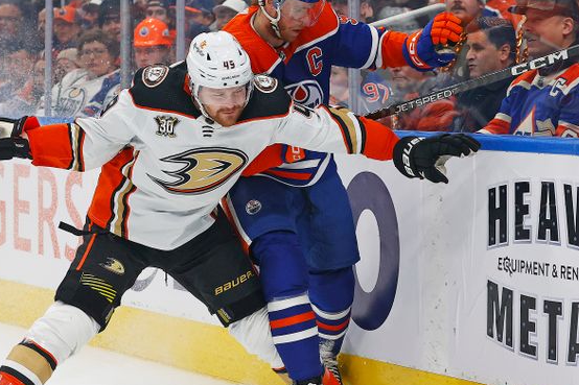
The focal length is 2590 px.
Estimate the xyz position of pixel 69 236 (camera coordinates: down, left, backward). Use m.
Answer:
(0.18, 0.91, -10.72)

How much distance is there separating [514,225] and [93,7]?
4.60 m

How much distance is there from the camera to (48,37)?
1182cm

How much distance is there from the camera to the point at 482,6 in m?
8.51

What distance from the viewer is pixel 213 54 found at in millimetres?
6605

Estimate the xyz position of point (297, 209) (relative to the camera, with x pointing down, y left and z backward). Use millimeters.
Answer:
(51, -24, -7844)

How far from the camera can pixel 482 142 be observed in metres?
7.26

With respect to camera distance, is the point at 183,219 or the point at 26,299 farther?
the point at 26,299

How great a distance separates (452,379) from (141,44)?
353 centimetres

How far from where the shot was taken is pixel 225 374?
9.18 m

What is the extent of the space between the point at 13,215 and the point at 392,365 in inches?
151

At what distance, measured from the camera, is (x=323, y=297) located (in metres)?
7.98

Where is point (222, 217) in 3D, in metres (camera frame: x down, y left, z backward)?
(0.07, 0.20, -7.60)

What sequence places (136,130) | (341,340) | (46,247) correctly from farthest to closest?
(46,247), (341,340), (136,130)

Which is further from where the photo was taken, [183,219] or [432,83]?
[432,83]

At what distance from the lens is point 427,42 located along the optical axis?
7544 mm

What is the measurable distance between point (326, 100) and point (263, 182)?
33 cm

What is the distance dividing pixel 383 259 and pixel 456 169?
0.66 m

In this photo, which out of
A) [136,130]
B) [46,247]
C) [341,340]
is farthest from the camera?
[46,247]

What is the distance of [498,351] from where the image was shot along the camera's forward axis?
7166mm

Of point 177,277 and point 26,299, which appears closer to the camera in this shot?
point 177,277

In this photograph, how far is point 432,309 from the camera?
25.1 feet

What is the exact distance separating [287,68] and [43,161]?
967mm
